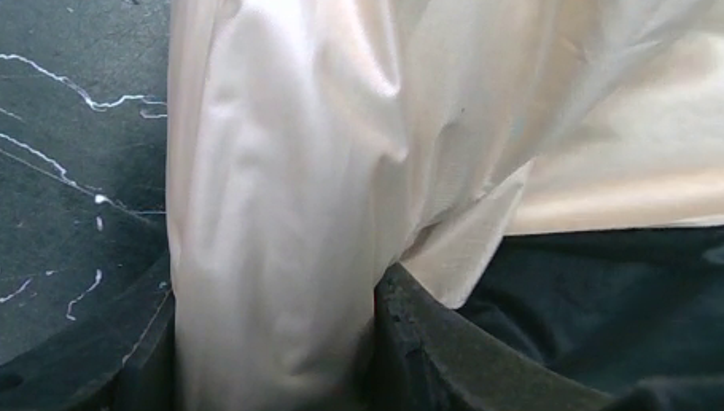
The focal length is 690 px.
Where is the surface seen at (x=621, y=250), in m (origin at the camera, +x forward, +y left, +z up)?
(0.170, -0.061, -0.011)

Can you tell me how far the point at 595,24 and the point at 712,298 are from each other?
0.086 meters

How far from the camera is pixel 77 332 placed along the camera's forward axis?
0.092 metres

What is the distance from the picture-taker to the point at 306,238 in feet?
0.315

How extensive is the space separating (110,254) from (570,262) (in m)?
0.105

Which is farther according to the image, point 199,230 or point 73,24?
point 73,24

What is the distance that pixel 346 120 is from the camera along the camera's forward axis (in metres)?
0.093

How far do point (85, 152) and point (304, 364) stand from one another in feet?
0.241

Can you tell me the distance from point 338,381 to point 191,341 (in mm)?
24

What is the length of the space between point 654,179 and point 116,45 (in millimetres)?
123

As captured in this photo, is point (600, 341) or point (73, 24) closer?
point (73, 24)

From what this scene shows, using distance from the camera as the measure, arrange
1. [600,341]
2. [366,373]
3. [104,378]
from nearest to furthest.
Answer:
[104,378] → [366,373] → [600,341]

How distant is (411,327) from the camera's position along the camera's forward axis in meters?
0.098

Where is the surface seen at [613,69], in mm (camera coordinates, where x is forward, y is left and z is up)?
(134, -47, 26)

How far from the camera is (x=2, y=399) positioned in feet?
0.208

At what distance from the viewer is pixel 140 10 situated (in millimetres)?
139

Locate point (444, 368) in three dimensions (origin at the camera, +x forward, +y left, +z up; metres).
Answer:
(0.082, -0.009, -0.019)

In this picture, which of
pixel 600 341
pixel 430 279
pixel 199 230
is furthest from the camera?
pixel 600 341

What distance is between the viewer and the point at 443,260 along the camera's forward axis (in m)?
0.138

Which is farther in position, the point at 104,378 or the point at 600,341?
the point at 600,341

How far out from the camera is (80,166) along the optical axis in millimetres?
143

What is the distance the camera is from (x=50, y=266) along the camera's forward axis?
14.6 cm

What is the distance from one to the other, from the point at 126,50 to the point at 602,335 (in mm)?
130
